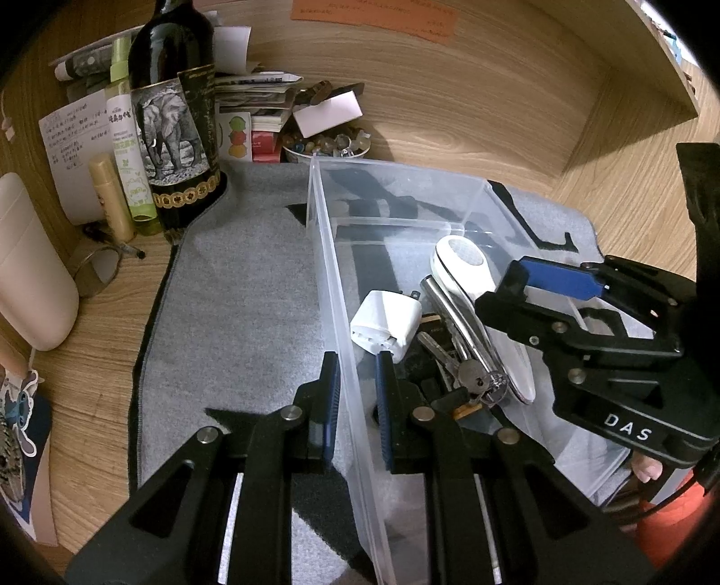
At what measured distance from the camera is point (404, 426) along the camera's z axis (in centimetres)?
7.4

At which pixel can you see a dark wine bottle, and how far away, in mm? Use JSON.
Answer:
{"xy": [173, 113], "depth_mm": 130}

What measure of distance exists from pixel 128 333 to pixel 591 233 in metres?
0.641

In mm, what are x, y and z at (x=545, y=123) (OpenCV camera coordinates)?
(327, -296, 338)

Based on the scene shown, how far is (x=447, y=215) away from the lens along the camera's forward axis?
0.255 meters

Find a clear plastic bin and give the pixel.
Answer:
(333,288)

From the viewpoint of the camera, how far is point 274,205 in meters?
0.256

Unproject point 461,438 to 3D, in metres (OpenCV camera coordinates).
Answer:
(0.028, 0.040, 0.064)

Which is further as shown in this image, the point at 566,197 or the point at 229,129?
the point at 566,197

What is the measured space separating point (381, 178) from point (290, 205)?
0.325 feet

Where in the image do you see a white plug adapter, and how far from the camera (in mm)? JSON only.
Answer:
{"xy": [385, 322], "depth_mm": 159}

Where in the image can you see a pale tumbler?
(27, 266)

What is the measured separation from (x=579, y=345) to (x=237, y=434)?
4.79 inches

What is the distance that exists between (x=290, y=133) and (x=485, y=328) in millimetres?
281

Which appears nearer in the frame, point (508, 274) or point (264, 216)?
point (508, 274)

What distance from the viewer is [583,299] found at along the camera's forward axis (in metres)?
0.124

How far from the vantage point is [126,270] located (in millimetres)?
198

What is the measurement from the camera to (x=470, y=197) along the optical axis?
23.9 centimetres

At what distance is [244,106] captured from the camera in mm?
203

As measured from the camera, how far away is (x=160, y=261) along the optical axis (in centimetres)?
21.2

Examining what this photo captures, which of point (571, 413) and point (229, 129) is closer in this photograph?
point (571, 413)

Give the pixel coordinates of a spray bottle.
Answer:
[128,149]
